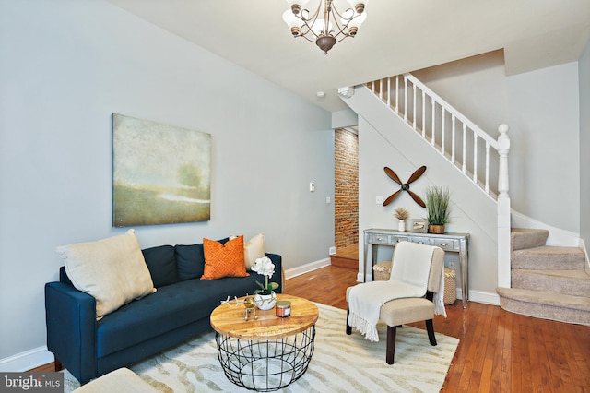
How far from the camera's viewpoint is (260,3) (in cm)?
260

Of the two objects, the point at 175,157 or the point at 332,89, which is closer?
the point at 175,157

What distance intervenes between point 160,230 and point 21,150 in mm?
1283

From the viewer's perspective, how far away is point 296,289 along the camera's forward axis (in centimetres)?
420

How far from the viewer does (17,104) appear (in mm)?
2197

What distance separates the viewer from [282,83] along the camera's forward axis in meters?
4.52

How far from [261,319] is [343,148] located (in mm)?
5120

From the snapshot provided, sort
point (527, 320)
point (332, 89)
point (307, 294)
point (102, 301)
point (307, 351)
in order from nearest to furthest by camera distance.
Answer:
point (102, 301)
point (307, 351)
point (527, 320)
point (307, 294)
point (332, 89)

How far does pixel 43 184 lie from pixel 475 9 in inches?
154

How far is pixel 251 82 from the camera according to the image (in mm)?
4137

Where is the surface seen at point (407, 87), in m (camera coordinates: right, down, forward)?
(1.87, -1.81, 4.95)

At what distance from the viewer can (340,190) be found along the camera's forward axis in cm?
643

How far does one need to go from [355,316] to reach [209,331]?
4.49 ft

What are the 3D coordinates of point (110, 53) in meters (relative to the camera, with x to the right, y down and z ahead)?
(-1.68, -1.30, 2.72)

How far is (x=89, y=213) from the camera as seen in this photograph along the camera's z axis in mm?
2561

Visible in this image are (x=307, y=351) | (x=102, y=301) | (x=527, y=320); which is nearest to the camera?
(x=102, y=301)

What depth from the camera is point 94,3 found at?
8.55ft

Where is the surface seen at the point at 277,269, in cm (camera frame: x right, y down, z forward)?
(-20, 82, 334)

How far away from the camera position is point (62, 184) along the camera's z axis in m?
2.40

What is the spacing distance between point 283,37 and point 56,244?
9.28 ft

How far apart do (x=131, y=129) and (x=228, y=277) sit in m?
1.71

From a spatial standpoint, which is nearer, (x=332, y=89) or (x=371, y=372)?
(x=371, y=372)

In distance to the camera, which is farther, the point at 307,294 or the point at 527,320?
the point at 307,294
